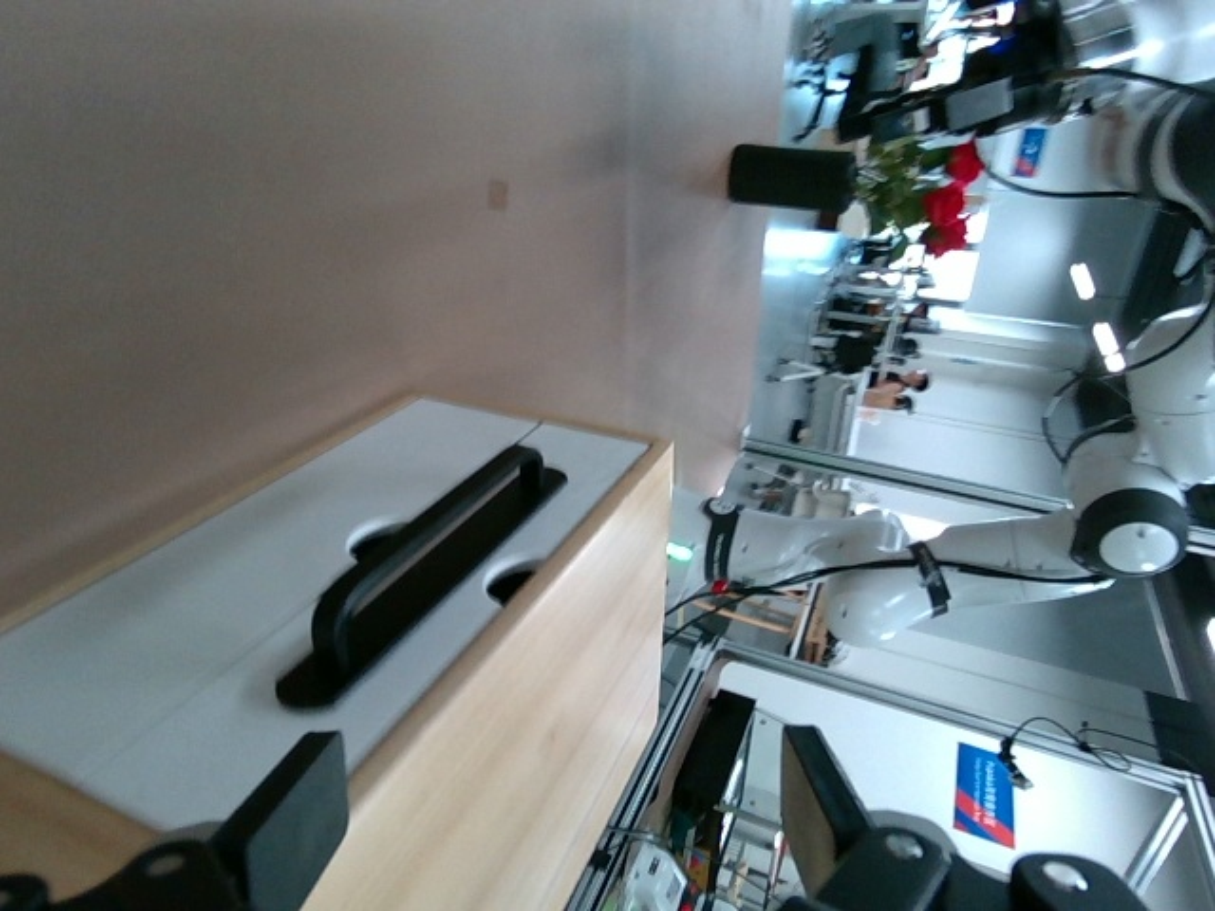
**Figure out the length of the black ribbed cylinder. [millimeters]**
201 millimeters.

